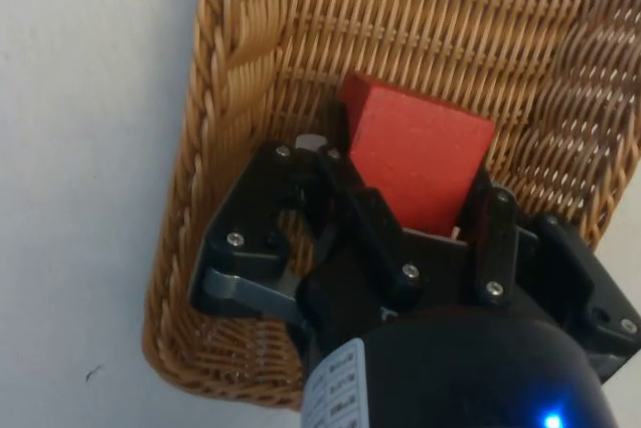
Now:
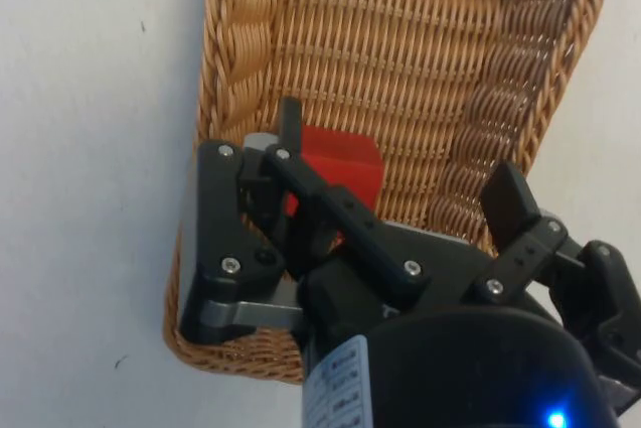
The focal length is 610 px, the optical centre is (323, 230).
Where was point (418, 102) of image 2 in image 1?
[493, 45]
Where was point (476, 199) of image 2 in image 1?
[568, 178]
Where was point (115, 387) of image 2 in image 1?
[85, 405]
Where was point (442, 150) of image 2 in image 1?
[519, 112]
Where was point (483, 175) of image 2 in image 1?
[579, 146]
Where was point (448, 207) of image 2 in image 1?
[523, 190]
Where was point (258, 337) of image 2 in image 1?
[266, 352]
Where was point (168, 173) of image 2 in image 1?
[155, 133]
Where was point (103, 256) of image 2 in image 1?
[69, 240]
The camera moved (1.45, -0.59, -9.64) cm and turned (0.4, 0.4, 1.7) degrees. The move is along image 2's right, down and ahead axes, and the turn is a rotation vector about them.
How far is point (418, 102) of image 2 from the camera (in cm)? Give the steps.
Same point in image 1: (493, 45)
Lens distortion: small
Without the rotation = (493, 45) rotated by (-0.4, -0.4, -1.7) degrees = (483, 45)
Parallax in x = 483 - 418 = 65 px
Pixels from centre = 483 - 323 = 160 px
Depth = (focal length * move right - pixels from centre * move ahead) / parallax = (610 * 1.45 - 160 * (-9.64)) / 65 = (884.5 - (-1542.4)) / 65 = 2426.9 / 65 = 37.3 cm
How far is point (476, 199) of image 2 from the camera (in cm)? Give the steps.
Same point in image 1: (568, 178)
Lens distortion: small
Without the rotation = (568, 178) rotated by (-0.4, -0.4, -1.7) degrees = (561, 175)
Parallax in x = 561 - 476 = 85 px
Pixels from centre = 561 - 323 = 238 px
Depth = (focal length * move right - pixels from centre * move ahead) / parallax = (610 * 1.45 - 238 * (-9.64)) / 85 = (884.5 - (-2294.32)) / 85 = 3178.82 / 85 = 37.4 cm
